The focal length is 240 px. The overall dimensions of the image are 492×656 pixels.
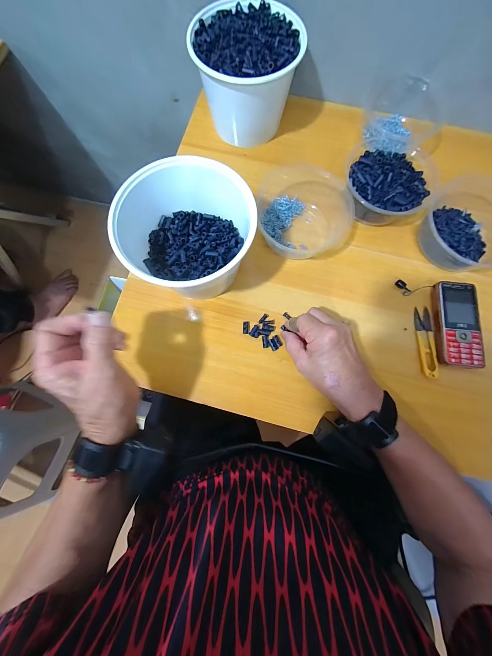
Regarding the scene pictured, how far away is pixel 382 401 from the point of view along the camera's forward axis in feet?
0.91

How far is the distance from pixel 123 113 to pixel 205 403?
2.366ft

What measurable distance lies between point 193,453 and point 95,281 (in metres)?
0.94

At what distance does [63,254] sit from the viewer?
3.148 ft

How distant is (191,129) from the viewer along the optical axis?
446 millimetres

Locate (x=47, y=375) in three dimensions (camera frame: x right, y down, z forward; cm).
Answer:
(-18.0, 4.3, 21.5)

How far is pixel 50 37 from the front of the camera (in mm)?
494

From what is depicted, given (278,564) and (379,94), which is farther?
(379,94)

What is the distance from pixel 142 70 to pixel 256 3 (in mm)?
278

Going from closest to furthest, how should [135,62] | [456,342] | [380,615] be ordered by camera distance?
[380,615] → [456,342] → [135,62]

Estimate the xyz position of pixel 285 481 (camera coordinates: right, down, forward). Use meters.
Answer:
(0.055, 0.213, 0.330)

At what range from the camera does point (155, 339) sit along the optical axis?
358 mm

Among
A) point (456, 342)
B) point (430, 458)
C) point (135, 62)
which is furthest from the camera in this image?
point (135, 62)

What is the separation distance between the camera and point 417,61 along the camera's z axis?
1.326ft

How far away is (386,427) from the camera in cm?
25.7

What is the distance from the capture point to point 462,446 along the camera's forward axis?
0.33m

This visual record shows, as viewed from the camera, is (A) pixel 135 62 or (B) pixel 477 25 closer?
(B) pixel 477 25

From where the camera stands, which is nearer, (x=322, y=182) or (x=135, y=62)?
(x=322, y=182)

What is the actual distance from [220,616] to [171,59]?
814 millimetres

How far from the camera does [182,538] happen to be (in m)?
0.24

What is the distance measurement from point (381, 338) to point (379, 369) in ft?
0.15

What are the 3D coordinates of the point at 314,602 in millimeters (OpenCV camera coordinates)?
(58, 235, 203)

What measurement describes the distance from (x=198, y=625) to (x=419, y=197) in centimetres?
53.4
